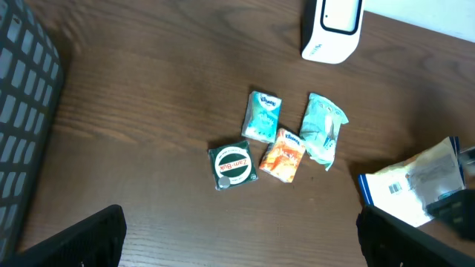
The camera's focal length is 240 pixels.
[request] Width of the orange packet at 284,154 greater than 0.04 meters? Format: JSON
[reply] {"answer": true}
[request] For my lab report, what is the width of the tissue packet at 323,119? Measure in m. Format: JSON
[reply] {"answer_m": 0.060}
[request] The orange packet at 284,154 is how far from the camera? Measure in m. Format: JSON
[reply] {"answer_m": 0.375}
